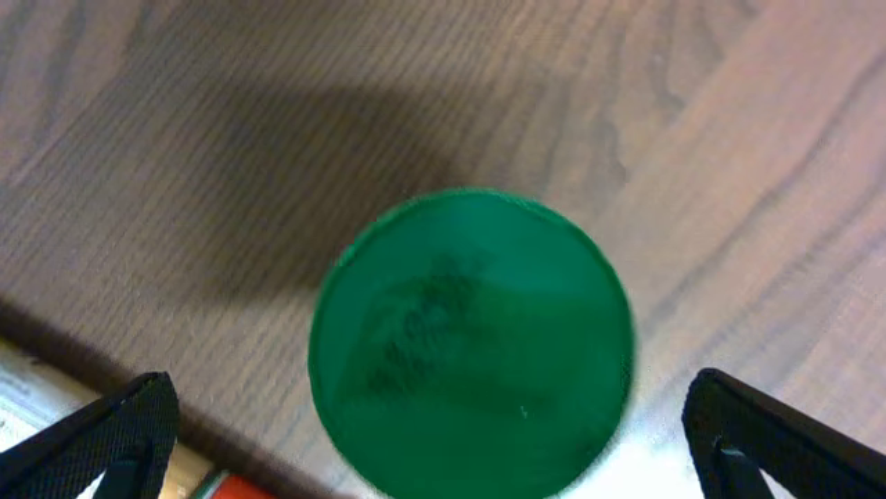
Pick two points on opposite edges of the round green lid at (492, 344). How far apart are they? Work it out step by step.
Physical size ≈ 6.4 cm
Edge pixels: (309, 344), (634, 344)
Size in the image = 634 − 309 = 325 px
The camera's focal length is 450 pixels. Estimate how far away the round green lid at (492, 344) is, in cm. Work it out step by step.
Distance from the camera = focal length × physical size / size in the image = 450 × 6.4 / 325 = 8.9 cm
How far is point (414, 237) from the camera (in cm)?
8.8
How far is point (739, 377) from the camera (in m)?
0.171
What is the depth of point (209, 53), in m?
0.172
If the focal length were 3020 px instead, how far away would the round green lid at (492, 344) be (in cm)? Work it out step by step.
Distance from the camera = focal length × physical size / size in the image = 3020 × 6.4 / 325 = 59.5 cm
